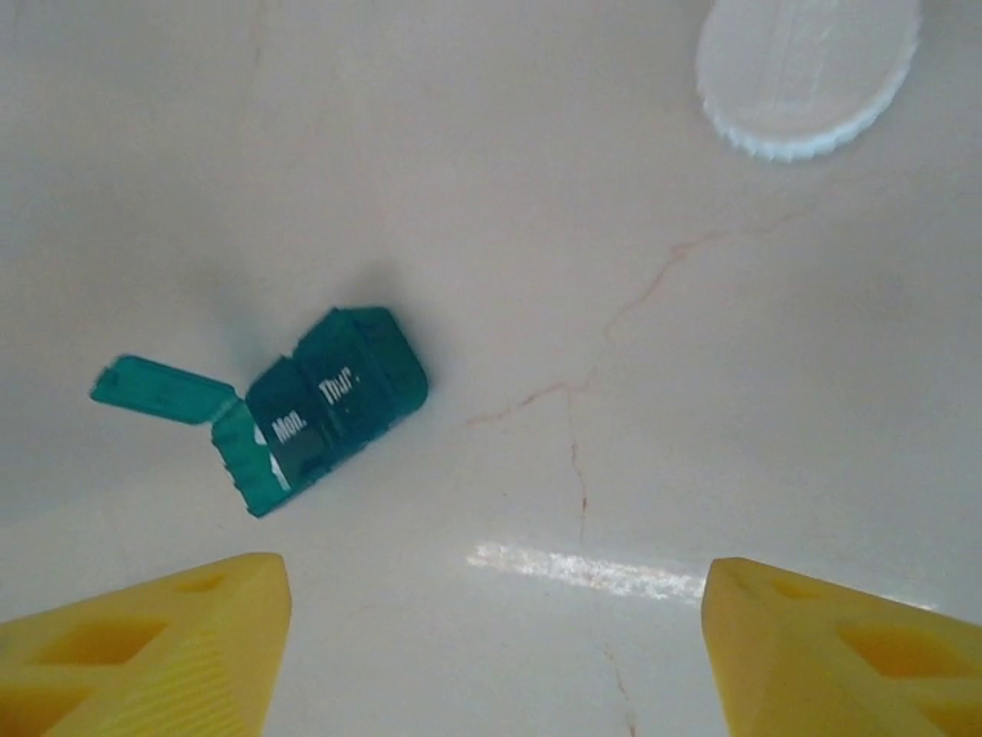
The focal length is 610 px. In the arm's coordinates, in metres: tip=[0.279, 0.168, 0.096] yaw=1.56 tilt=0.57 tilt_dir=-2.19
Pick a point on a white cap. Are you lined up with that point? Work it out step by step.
White cap: at (795, 76)
Going straight down, the gripper lands at: (636, 450)
Gap right in the image ≈ 0.033 m
Gap up in the image ≈ 0.088 m
Image right, in the arm's axes = (cos(yaw), sin(yaw)) = (cos(1.56), sin(1.56)) = (0.011, 1.000)
Image up, in the arm's axes = (-sin(yaw), cos(yaw)) = (-1.000, 0.011)
Move = gap right × image right + gap up × image up = 0.033 × (0.011, 1.000) + 0.088 × (-1.000, 0.011) = (-0.088, 0.034) m
Goal = tip + move = (0.279, 0.168) + (-0.088, 0.034) = (0.191, 0.202) m
Distance to move = √((-0.088)² + 0.034²) = 0.094 m
Lined up (within 0.02 m)? 0.094 ≥ 0.02, so no
